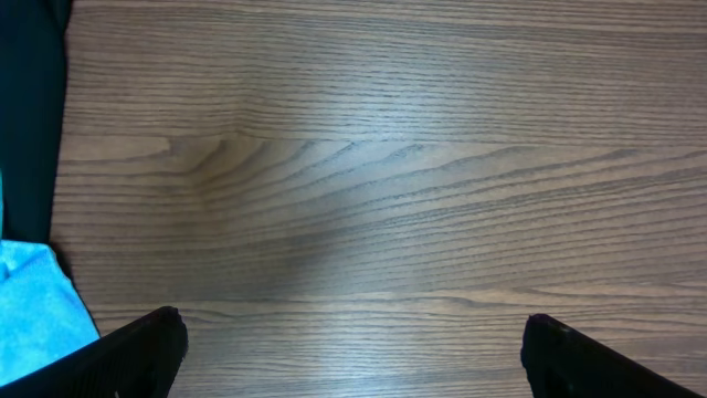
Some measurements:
### Given 50 centimetres, is the point @ (28, 123) nearer the camera than that? (Y/N)
Y

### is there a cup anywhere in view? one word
No

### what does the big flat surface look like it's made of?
Wood or wood-look laminate

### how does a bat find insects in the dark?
It uses echolocation, making high-pitched calls and listening for the echoes.

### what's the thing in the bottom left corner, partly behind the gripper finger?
It's a bright blue piece of cloth.

